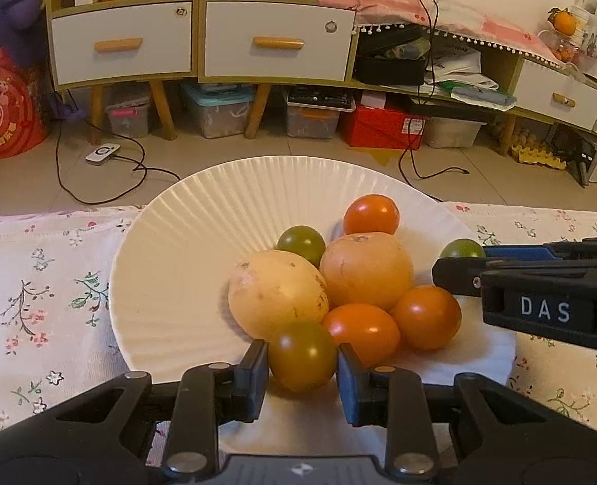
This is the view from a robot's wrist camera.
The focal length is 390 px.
Would you say pixel (272,384) or pixel (52,415) is farther from the camera?
Pixel (272,384)
If I drew a straight line from pixel (272,384) to pixel (52,415), how long would it be?
107 mm
What is the depth value of pixel (557,368)?
197 mm
Please report the distance between the lens and pixel (242,239).
232 mm
